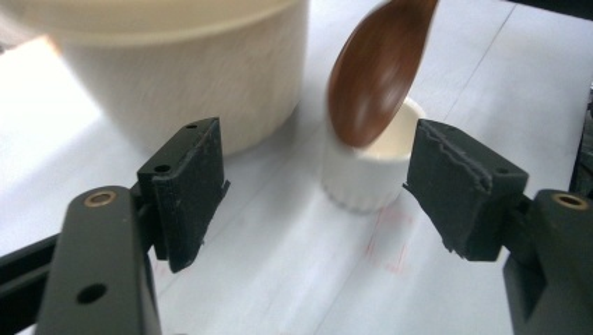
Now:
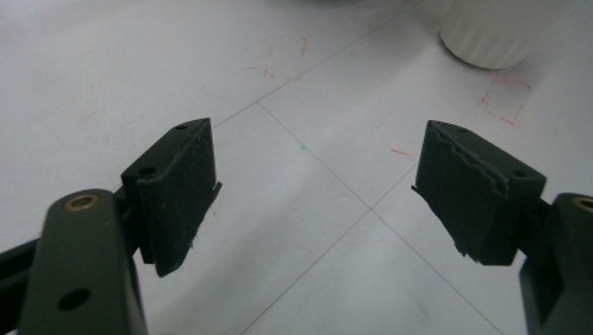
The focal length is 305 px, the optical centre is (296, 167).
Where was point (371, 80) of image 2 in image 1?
[261, 251]
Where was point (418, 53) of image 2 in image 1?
[306, 205]
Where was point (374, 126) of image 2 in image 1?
[264, 310]
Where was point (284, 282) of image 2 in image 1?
out of view
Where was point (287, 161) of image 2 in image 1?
out of view
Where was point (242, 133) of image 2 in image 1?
out of view
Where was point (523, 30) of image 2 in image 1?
[381, 190]
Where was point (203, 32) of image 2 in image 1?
hidden
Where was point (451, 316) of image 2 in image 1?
out of view
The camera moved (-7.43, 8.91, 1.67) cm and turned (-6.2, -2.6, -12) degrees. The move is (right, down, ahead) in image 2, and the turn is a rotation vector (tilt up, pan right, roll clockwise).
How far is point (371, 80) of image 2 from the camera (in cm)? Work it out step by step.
In image 1: (261, 251)
Lens distortion: small
Corrected for the turn = (261, 251) rotated by (6.2, 2.6, 12) degrees = (263, 209)
Disparity in y = 209 - 80 = 129 px
Pixels from centre = 209 - 167 = 42 px
Depth = (focal length * move down - pixels from centre * move ahead) / disparity = (305 * 8.91 - 42 * 1.67) / 129 = (2717.55 - 70.14) / 129 = 2647.41 / 129 = 20.5 cm
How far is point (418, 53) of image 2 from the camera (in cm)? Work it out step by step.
In image 1: (306, 205)
Lens distortion: small
Corrected for the turn = (306, 205) rotated by (6.2, 2.6, 12) degrees = (315, 175)
Disparity in y = 175 - 53 = 122 px
Pixels from centre = 175 - 167 = 8 px
Depth = (focal length * move down - pixels from centre * move ahead) / disparity = (305 * 8.91 - 8 * 1.67) / 122 = (2717.55 - 13.36) / 122 = 2704.19 / 122 = 22.2 cm
